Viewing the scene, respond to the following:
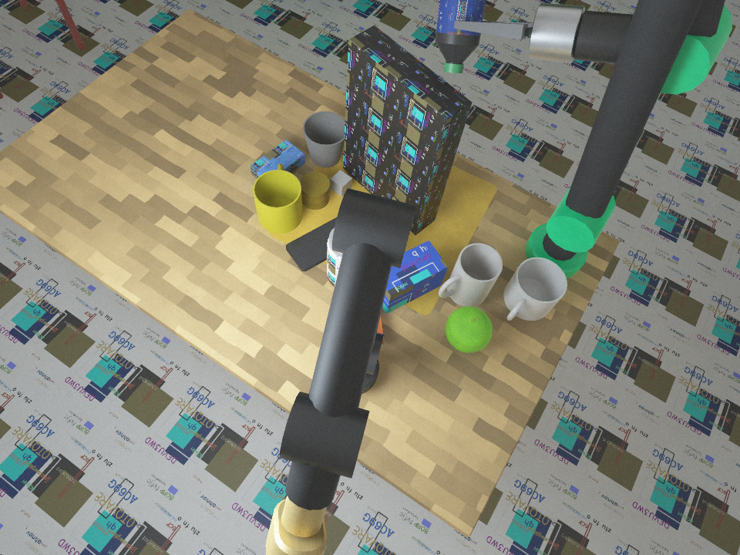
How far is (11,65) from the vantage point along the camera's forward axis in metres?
2.22

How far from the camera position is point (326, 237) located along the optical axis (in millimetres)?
1073

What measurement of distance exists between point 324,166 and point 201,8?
1.74m

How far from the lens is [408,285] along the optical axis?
96.0 cm

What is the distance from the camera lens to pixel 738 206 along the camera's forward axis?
2.15 m

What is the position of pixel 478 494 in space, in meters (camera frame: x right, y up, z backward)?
(0.172, -0.345, -0.882)

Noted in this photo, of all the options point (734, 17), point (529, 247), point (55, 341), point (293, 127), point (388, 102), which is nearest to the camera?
point (388, 102)

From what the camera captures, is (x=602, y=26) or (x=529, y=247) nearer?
(x=602, y=26)

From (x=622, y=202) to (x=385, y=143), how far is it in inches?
58.17

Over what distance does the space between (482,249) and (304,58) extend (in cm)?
169.8

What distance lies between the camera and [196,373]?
1.69 m

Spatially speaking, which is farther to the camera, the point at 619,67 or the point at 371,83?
the point at 371,83

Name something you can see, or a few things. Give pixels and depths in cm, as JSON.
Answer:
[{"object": "mug", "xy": [278, 195], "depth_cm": 111.1}]

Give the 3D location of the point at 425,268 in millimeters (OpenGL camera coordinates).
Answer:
(97, 16, -978)

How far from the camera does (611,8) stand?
2670 mm

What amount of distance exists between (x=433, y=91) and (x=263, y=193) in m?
0.40

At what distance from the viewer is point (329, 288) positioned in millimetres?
1032

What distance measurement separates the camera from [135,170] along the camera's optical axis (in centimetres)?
112.4
